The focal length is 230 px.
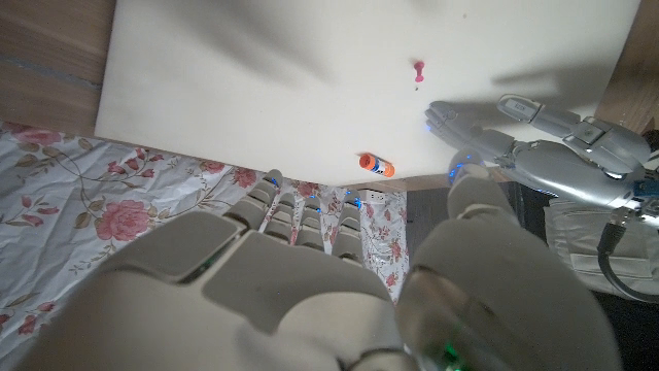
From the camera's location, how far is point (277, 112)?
0.948 feet

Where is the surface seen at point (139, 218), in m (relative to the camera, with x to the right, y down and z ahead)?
(-0.413, 0.050, 0.491)

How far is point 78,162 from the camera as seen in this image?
43.9 centimetres

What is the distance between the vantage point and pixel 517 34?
0.550ft

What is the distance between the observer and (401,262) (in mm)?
1064

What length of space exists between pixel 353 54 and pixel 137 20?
15.8 centimetres

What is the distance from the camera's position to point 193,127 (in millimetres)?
338

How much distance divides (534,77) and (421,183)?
55.2 centimetres

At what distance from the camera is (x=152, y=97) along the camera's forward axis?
0.262m

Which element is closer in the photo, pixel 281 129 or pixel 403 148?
pixel 281 129

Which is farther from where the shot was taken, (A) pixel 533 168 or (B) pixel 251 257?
(A) pixel 533 168

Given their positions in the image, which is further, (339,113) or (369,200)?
(369,200)

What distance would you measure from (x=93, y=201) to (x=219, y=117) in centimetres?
36.0

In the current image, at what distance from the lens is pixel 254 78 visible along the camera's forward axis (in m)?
0.224

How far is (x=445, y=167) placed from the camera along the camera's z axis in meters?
0.527

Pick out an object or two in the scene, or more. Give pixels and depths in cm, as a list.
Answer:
- board [308,71]: 21.3 cm
- pin [419,71]: 20.5 cm

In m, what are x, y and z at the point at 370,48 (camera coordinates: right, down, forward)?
(0.029, -0.106, 0.184)

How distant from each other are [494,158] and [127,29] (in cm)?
33.2
